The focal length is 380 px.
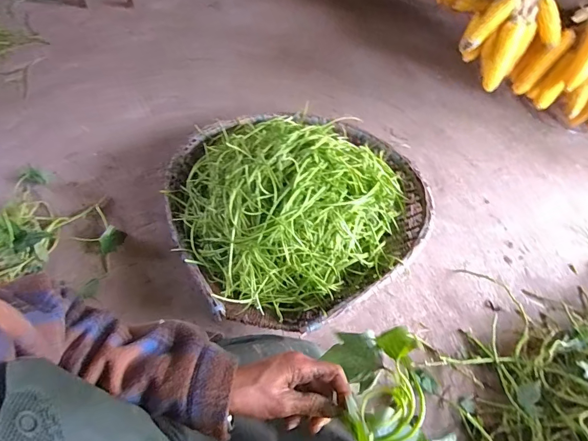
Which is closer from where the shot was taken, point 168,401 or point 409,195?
point 168,401

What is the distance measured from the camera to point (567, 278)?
3.739 ft

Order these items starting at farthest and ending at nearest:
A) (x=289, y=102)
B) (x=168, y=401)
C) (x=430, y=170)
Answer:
(x=289, y=102) > (x=430, y=170) > (x=168, y=401)

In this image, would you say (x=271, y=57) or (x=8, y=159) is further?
(x=271, y=57)

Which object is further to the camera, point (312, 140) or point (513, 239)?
point (513, 239)

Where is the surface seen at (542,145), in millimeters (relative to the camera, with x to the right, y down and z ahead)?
(920, -279, 1420)

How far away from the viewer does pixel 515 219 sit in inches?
49.52

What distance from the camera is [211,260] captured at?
1.006m

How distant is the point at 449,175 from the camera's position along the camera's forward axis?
1337 mm

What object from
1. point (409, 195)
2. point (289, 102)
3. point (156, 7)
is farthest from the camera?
point (156, 7)

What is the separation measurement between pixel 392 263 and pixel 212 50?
3.901 ft

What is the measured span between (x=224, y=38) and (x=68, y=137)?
763 millimetres

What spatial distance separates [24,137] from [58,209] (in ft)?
0.903

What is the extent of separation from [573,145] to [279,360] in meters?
1.558

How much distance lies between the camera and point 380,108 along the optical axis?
1.500 m

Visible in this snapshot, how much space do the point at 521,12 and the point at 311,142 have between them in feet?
2.418

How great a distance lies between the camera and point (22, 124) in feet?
4.226

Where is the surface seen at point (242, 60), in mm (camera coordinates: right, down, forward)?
(-216, -672, 1608)

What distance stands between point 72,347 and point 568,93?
1.508 m

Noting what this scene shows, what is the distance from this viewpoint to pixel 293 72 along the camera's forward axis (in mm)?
1596

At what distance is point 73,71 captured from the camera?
1.458 m

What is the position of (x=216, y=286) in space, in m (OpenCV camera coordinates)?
(-0.206, 0.176, 1.026)

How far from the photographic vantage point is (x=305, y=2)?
1753mm
